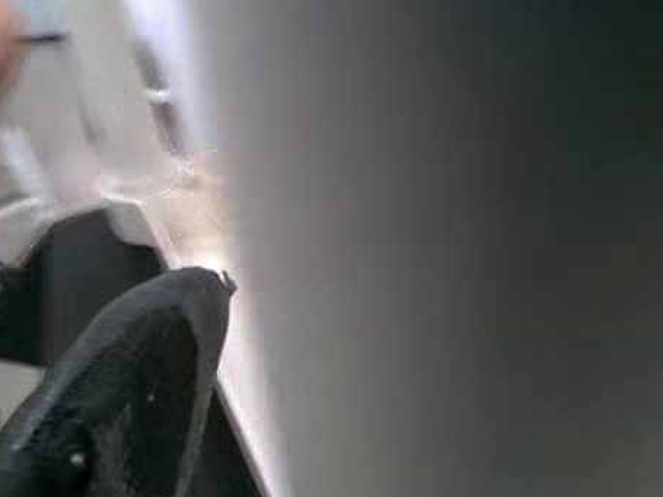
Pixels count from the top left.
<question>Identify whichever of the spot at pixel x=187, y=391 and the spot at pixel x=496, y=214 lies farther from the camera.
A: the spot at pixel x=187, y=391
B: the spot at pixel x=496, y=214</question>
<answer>A</answer>
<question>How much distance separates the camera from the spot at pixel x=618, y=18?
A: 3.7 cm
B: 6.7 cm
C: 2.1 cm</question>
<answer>A</answer>
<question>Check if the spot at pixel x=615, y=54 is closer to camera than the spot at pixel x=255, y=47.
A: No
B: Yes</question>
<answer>B</answer>
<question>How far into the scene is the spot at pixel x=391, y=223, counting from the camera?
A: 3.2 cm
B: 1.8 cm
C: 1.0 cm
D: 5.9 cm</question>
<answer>D</answer>
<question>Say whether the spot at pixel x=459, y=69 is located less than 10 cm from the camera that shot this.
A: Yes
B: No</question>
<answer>A</answer>
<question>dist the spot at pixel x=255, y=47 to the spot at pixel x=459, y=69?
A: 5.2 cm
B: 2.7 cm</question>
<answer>B</answer>
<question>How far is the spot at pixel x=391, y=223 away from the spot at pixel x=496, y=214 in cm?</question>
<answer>1.0 cm.</answer>
